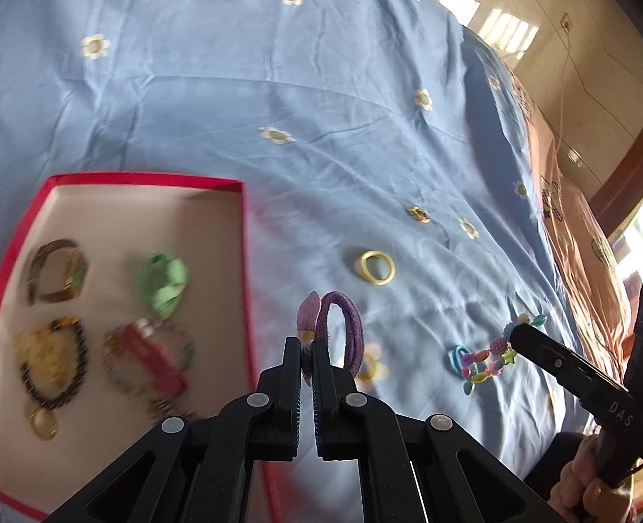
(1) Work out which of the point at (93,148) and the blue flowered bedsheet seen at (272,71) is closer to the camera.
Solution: point at (93,148)
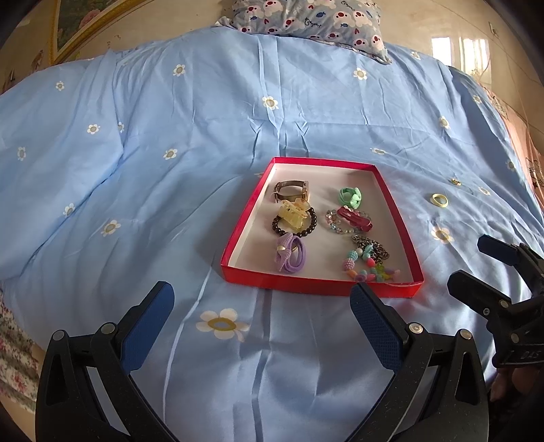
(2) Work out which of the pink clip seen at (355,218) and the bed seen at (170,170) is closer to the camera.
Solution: pink clip
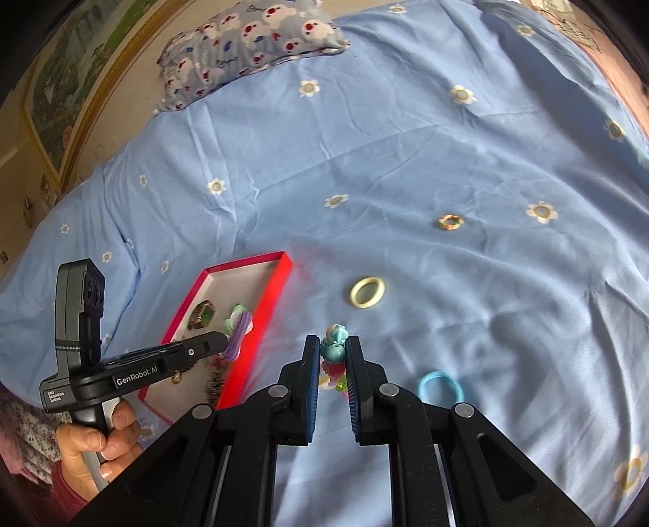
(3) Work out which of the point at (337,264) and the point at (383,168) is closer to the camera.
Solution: point at (337,264)
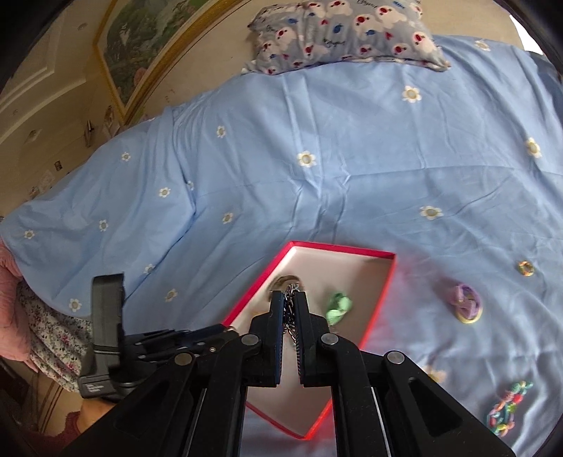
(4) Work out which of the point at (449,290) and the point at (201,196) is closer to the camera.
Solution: point at (449,290)
